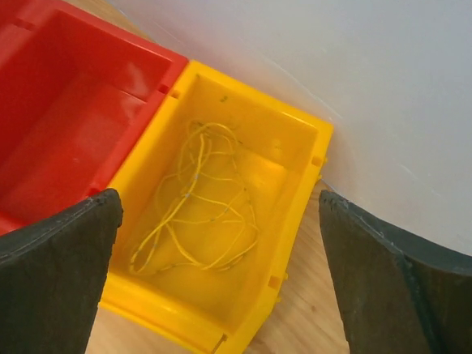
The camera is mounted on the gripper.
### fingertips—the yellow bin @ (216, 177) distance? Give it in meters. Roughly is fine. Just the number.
0.16

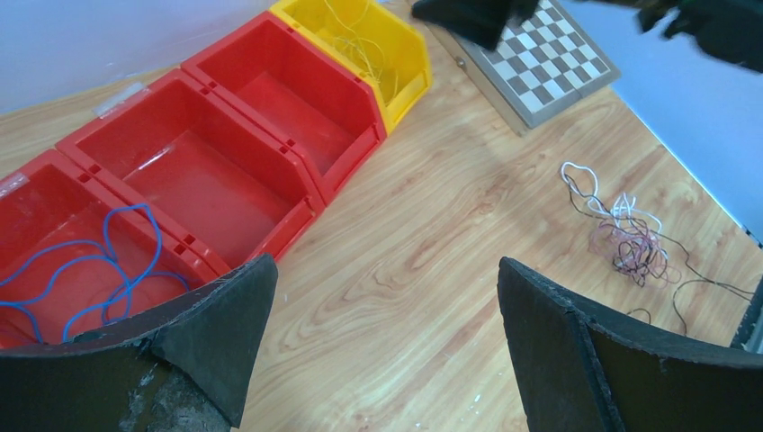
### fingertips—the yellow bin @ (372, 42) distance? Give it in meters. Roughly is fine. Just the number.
0.43

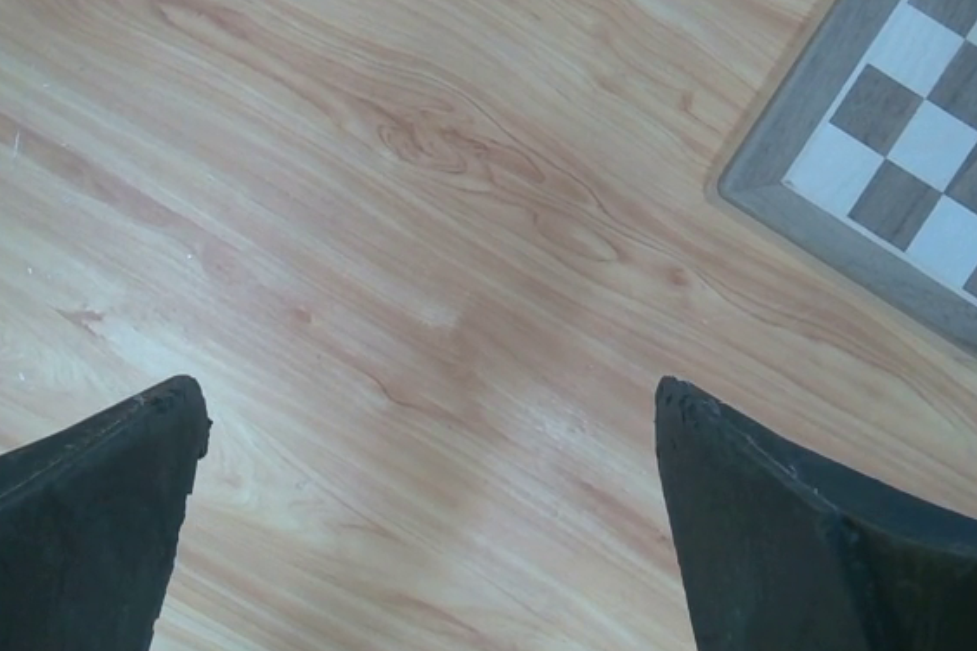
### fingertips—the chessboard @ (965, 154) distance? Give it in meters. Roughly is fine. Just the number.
0.31

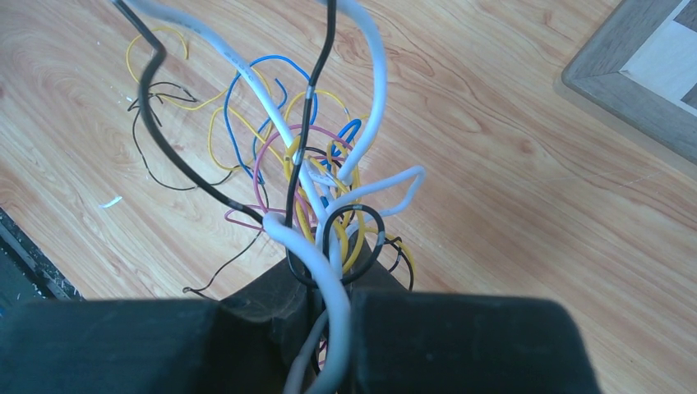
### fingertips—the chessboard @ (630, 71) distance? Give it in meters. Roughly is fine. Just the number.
0.19

